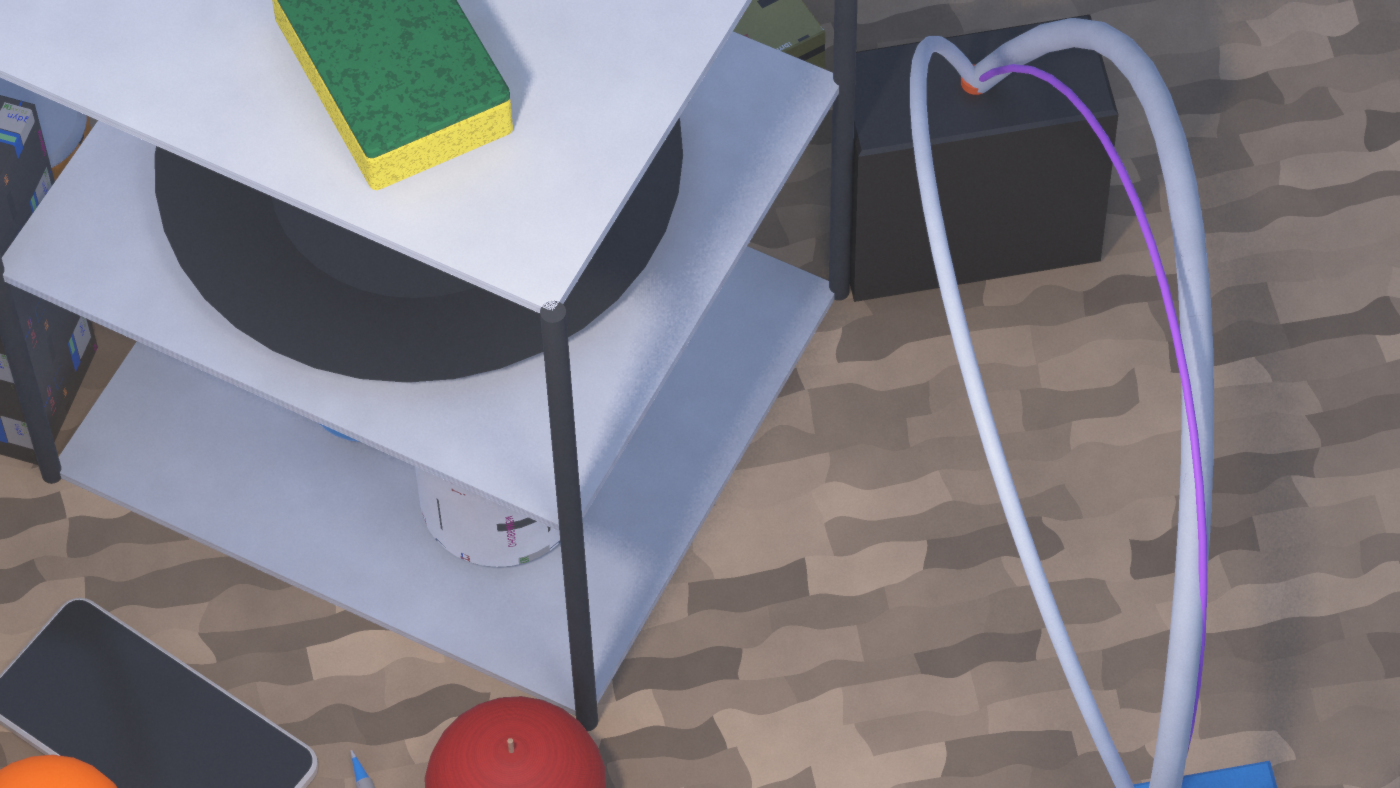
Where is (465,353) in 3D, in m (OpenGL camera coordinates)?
(-0.104, 0.018, -1.935)

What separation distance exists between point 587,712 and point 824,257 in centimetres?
28.9

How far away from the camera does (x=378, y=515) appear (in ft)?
6.95

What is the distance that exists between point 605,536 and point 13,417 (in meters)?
0.29

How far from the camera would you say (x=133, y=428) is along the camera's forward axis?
2146mm

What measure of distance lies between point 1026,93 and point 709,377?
21.6cm

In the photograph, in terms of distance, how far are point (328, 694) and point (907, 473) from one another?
0.30m

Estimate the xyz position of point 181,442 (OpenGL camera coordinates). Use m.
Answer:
(-0.255, -0.024, -2.141)

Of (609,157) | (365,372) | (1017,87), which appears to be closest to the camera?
(609,157)

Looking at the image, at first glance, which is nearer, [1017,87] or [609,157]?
[609,157]

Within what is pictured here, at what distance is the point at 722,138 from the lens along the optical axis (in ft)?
6.59

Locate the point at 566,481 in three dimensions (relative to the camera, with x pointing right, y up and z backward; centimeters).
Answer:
(-5.7, -3.7, -185.6)

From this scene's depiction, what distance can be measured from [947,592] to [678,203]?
24.9 cm

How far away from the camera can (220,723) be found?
2061 millimetres

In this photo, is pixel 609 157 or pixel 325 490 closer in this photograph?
pixel 609 157

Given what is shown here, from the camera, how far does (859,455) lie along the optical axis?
2139 millimetres

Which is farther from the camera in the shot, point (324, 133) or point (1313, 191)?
point (1313, 191)

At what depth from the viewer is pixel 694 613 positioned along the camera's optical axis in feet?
6.88

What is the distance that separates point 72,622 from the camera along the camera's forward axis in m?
2.09

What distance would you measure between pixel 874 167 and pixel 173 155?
0.34 metres

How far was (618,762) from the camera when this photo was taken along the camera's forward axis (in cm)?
205.6

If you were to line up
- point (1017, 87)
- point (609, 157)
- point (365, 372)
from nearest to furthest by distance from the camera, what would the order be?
point (609, 157) → point (365, 372) → point (1017, 87)

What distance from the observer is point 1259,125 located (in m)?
2.23
